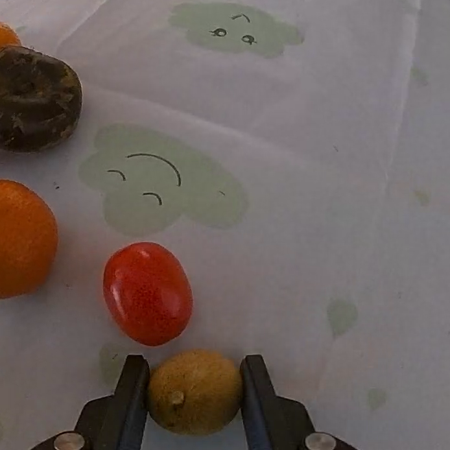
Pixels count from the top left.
1. Does dragging the red tomato seen at (x=149, y=301) rightward take it away from the middle of the image?
no
2. To centre the red tomato seen at (x=149, y=301) in the frame, would a right or left pan of the camera help?
left
